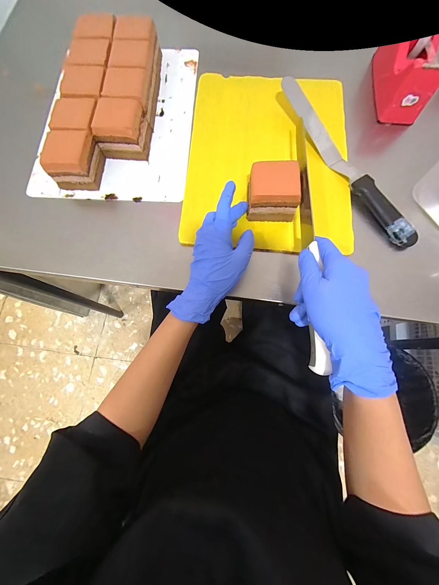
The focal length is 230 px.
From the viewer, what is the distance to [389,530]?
0.209 metres

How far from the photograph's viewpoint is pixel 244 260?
0.908 feet

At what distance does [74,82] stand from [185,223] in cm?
25.0

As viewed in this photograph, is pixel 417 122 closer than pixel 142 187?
No

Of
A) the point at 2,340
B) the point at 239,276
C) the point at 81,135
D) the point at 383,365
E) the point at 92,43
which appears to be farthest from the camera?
the point at 2,340

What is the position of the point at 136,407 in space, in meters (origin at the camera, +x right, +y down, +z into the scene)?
(-0.096, 0.134, 0.266)

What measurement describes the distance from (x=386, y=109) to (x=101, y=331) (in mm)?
1156

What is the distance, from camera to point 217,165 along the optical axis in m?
0.368

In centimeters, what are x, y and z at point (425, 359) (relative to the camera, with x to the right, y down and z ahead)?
(73.4, 23.9, 81.8)

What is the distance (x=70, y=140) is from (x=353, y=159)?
1.652 ft

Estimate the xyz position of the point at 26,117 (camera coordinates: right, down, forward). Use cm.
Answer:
(-42.8, -38.8, 50.9)

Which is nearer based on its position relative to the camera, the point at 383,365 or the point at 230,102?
the point at 383,365

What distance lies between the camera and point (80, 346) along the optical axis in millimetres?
1028

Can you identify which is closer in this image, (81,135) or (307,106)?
(81,135)

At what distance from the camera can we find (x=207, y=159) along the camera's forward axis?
1.212 feet

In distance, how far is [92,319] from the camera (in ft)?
3.489

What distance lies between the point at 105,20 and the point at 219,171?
303 millimetres

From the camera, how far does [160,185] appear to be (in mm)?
360

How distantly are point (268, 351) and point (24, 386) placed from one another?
3.748 ft

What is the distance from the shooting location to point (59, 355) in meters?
1.019

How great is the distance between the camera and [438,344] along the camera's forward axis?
600 millimetres

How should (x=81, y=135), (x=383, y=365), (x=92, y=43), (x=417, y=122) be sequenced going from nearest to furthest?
(x=383, y=365) → (x=81, y=135) → (x=92, y=43) → (x=417, y=122)

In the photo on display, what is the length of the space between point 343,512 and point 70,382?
1.095 meters
